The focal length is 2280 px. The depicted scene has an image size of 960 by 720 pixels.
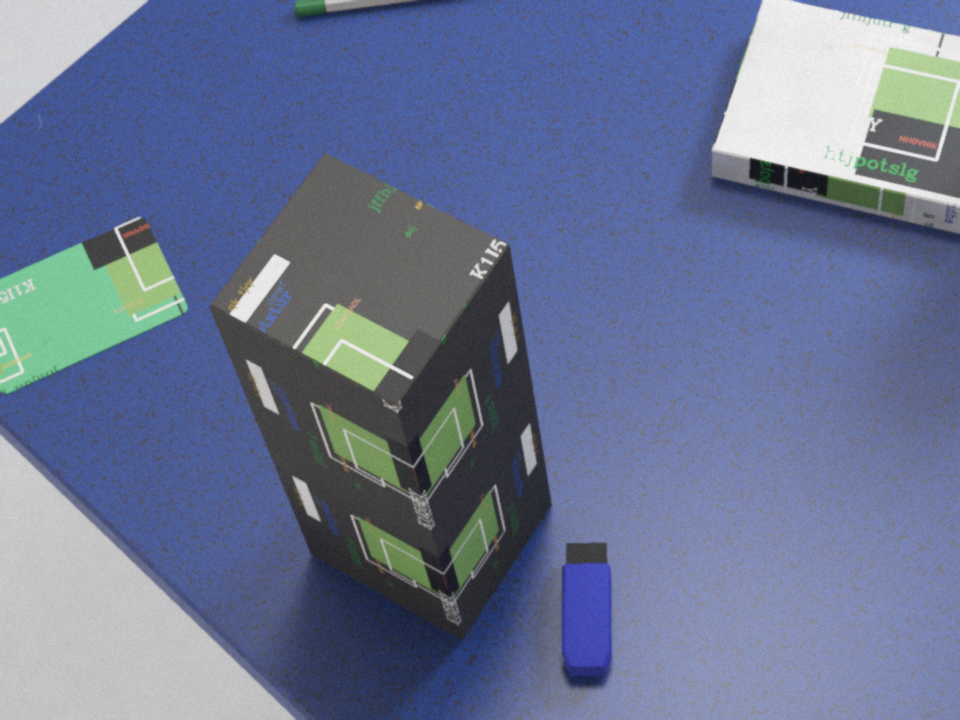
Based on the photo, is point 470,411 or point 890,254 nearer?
point 470,411

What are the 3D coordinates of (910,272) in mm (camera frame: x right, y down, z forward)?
(179, -36, 945)

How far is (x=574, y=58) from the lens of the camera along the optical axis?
101.1 cm

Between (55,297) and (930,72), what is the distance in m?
0.385

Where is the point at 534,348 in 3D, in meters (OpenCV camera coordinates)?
(0.023, -0.005, 0.945)

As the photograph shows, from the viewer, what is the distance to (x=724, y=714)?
0.864 metres

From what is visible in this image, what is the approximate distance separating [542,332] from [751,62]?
14.9cm

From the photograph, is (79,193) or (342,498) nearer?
(342,498)

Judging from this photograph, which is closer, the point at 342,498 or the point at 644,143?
the point at 342,498

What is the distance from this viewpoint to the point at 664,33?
1.012 m

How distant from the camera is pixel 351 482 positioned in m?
0.799

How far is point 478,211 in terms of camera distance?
978 millimetres

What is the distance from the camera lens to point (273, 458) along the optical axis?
82.9cm

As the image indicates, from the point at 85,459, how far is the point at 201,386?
5.6cm

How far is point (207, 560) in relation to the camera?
2.999ft

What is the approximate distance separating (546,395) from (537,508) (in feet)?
0.195

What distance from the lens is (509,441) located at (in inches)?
32.42
